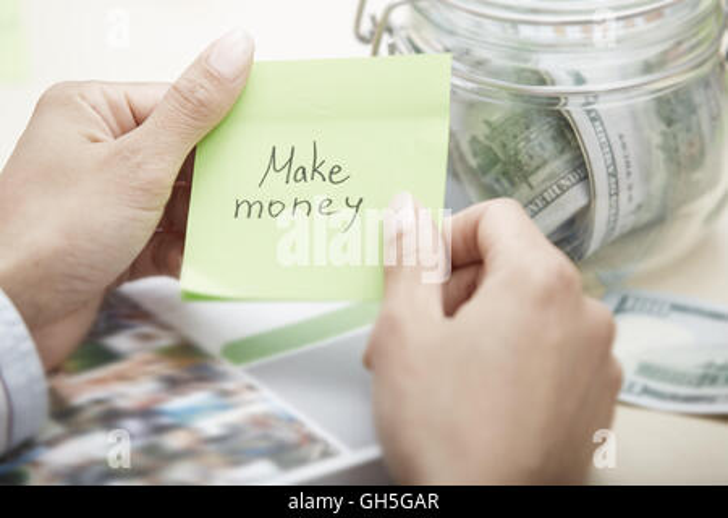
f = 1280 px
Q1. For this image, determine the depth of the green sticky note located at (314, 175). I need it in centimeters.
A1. 38.3 cm

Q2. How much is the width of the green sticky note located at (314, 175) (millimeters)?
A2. 69 mm

